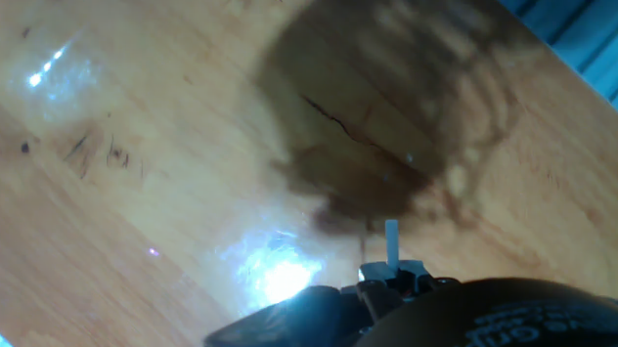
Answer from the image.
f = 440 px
Range to pixel <188, 240>? A rough figure will do. 18 inches.
Give the depth of pixel <453, 71> relative to the camera. A rough figure will do. 19 inches.
Length of the straight line joining pixel <453, 71> and pixel <148, 219>? A rough figure will do. 14 inches.
distance from camera to pixel <278, 124>? A rough figure will do. 18 inches.
depth from camera for pixel <72, 108>
A rough figure will do. 18 inches.
Distance of pixel <169, 159> from the lens? A rough figure will do. 18 inches.
i need the depth for pixel <368, 56>
A rough figure will do. 19 inches.
